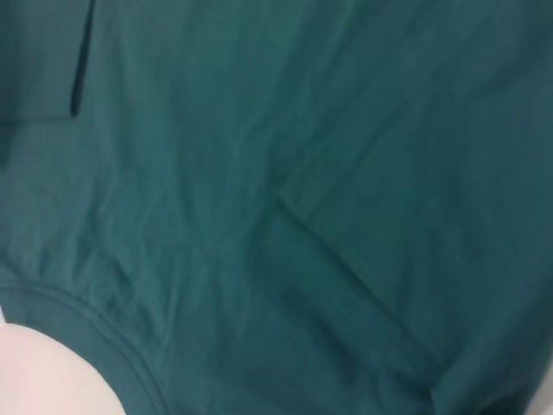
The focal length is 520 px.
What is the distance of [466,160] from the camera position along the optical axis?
20.5cm

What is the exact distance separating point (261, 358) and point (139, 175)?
130 millimetres

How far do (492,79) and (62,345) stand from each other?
0.270m

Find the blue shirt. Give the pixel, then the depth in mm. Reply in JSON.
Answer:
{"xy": [260, 173], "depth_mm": 255}

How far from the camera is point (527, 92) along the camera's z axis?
198 millimetres

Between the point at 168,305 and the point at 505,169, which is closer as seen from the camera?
the point at 505,169

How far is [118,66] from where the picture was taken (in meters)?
0.330

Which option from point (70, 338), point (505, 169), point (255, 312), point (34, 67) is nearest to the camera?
point (505, 169)

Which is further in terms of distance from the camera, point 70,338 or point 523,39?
point 70,338

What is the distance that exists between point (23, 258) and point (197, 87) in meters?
0.165

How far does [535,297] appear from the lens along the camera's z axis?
0.183 metres

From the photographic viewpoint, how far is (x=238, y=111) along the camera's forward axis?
271 millimetres

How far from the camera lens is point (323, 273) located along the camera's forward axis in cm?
22.7

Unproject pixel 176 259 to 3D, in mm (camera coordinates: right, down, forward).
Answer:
(-55, 26, 273)

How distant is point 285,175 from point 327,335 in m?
0.076

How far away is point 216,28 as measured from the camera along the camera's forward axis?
291mm

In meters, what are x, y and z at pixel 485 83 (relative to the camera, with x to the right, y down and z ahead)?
(0.080, -0.049, 0.207)

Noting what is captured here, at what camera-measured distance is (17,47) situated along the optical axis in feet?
1.294
